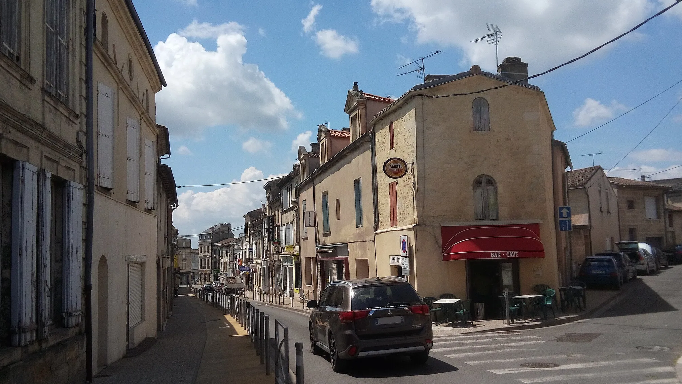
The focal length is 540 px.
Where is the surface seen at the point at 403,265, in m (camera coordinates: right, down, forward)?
(1.99, 2.34, 17.27)

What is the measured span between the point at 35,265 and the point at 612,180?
142ft

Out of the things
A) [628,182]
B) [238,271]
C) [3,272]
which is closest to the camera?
[3,272]

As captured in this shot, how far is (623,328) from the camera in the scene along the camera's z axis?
1318 centimetres

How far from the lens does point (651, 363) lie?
29.7ft

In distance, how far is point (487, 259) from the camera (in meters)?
17.3

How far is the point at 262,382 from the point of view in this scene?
870cm

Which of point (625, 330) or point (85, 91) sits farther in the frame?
point (625, 330)

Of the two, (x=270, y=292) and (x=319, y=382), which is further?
(x=270, y=292)

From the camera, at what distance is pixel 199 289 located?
2928 inches

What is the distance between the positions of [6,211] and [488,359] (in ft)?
26.7

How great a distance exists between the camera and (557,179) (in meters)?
20.8

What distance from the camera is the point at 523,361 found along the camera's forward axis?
9706 mm

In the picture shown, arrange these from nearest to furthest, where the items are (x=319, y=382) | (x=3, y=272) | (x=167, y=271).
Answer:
(x=3, y=272) < (x=319, y=382) < (x=167, y=271)

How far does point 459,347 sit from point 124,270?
25.8 feet

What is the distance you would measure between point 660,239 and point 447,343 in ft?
116

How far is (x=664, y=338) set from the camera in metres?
11.5

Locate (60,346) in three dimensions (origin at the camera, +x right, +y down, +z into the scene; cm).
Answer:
(-411, 228, 797)

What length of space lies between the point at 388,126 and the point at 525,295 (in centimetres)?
793

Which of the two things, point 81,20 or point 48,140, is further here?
point 81,20

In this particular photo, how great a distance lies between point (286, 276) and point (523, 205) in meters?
28.9

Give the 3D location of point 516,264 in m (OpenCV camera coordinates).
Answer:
(5.60, 2.31, 17.35)

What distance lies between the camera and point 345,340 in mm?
9244
